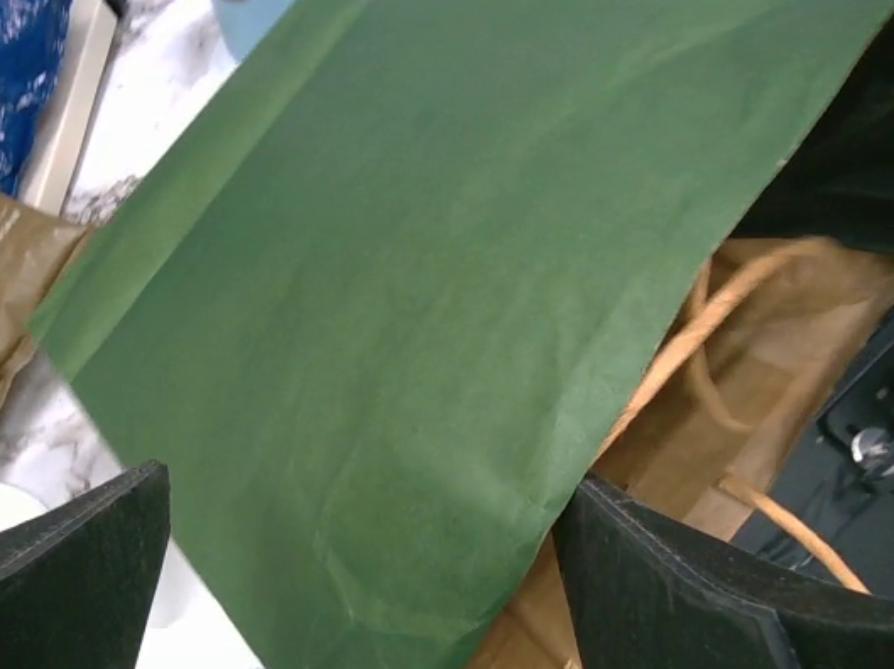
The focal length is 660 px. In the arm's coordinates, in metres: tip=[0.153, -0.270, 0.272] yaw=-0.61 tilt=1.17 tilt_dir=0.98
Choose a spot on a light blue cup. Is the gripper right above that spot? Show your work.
Light blue cup: at (245, 17)
Going straight down, the gripper lands at: (361, 480)
Gap right in the picture ≈ -0.096 m
Gap up in the picture ≈ 0.339 m
Picture right, in the arm's axes = (cos(yaw), sin(yaw)) = (cos(-0.61), sin(-0.61)) = (0.820, -0.573)
Picture up, in the arm's axes = (-sin(yaw), cos(yaw)) = (0.573, 0.820)
Move = gap right × picture right + gap up × picture up = -0.096 × (0.820, -0.573) + 0.339 × (0.573, 0.820) = (0.116, 0.333) m
Target = tip + move = (0.153, -0.270) + (0.116, 0.333) = (0.269, 0.063) m
Length of the move = √(0.116² + 0.333²) = 0.353 m
Lined up (within 0.02 m)? 0.353 ≥ 0.02, so no
